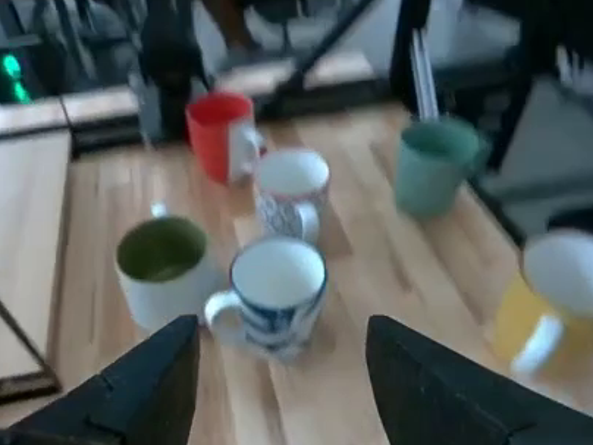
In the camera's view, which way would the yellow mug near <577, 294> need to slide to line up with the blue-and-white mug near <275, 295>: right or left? left
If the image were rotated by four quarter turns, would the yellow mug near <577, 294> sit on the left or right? right
